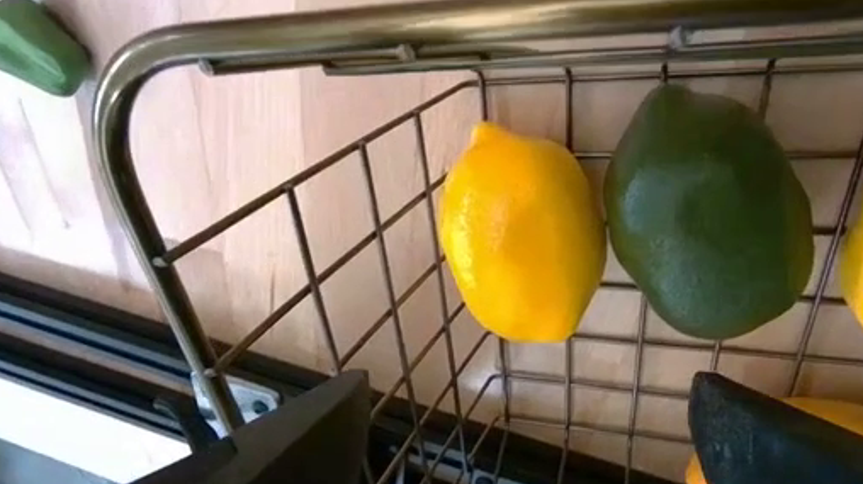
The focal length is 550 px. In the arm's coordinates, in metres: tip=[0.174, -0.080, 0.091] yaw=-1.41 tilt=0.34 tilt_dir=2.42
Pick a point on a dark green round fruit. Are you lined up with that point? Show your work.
Dark green round fruit: at (707, 209)
Spot straight below the gripper: (553, 261)
Gap right in the picture ≈ 0.037 m
Gap up in the picture ≈ 0.020 m
Picture right, in the arm's axes = (cos(yaw), sin(yaw)) = (cos(-1.41), sin(-1.41)) = (0.160, -0.987)
Picture up, in the arm's axes = (-sin(yaw), cos(yaw)) = (0.987, 0.160)
Move = gap right × picture right + gap up × picture up = 0.037 × (0.160, -0.987) + 0.020 × (0.987, 0.160) = (0.026, -0.033) m
Target = tip + move = (0.174, -0.080) + (0.026, -0.033) = (0.200, -0.113) m
Length of the move = √(0.026² + (-0.033)²) = 0.042 m
Lined up (within 0.02 m)? 0.042 ≥ 0.02, so no
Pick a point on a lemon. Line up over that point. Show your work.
Lemon: at (522, 226)
Spot straight below the gripper: (553, 261)
Gap right in the picture ≈ -0.010 m
Gap up in the picture ≈ 0.010 m
Picture right, in the arm's axes = (cos(yaw), sin(yaw)) = (cos(-1.41), sin(-1.41)) = (0.160, -0.987)
Picture up, in the arm's axes = (-sin(yaw), cos(yaw)) = (0.987, 0.160)
Move = gap right × picture right + gap up × picture up = -0.010 × (0.160, -0.987) + 0.010 × (0.987, 0.160) = (0.008, 0.011) m
Target = tip + move = (0.174, -0.080) + (0.008, 0.011) = (0.182, -0.069) m
Length of the move = √(0.008² + 0.011²) = 0.014 m
Lined up to begin with (within 0.02 m)? 0.014 < 0.02, so yes
